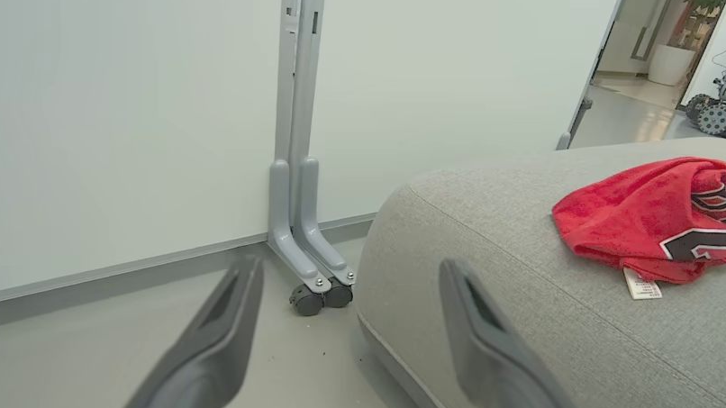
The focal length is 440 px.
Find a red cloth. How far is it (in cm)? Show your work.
Position in the image: (649, 220)
Opposite edges: (643, 165), (690, 281)
Span in the image = sqrt((690 - 643)^2 + (281 - 165)^2) = 125 px
Actual span: about 11.8 cm
Depth = focal length * actual span / span in the image = 440 * 11.8 / 125 = 41.5 cm
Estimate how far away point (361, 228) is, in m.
1.07
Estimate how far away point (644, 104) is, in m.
3.62
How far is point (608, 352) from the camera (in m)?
0.38
